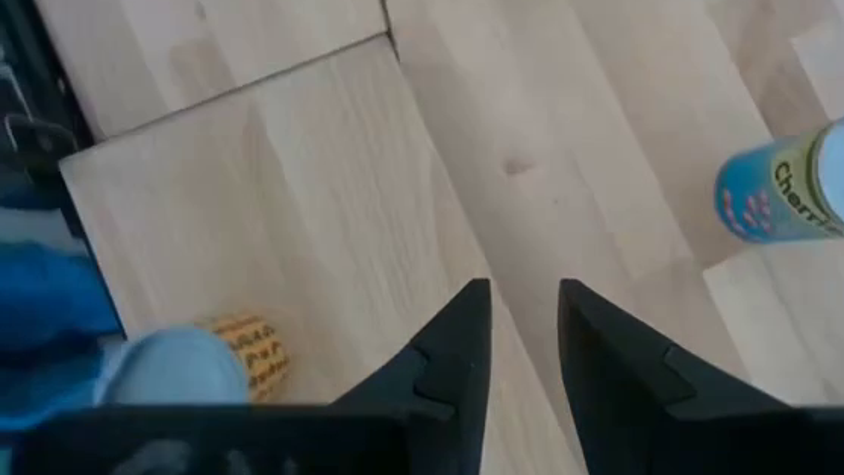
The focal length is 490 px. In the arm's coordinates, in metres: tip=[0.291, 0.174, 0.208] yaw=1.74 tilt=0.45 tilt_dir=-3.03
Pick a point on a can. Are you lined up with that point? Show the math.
Can: at (840, 182)
Spot straight below the gripper: (491, 268)
Gap right in the image ≈ 0.178 m
Gap up in the image ≈ 0.048 m
Image right, in the arm's axes = (cos(yaw), sin(yaw)) = (cos(1.74), sin(1.74)) = (-0.168, 0.986)
Image up, in the arm's axes = (-sin(yaw), cos(yaw)) = (-0.986, -0.168)
Move = gap right × image right + gap up × image up = 0.178 × (-0.168, 0.986) + 0.048 × (-0.986, -0.168) = (-0.077, 0.167) m
New position = tip + move = (0.291, 0.174) + (-0.077, 0.167) = (0.214, 0.341) m
Distance to move = √((-0.077)² + 0.167²) = 0.184 m
Lined up (within 0.02 m)? 0.184 ≥ 0.02, so no
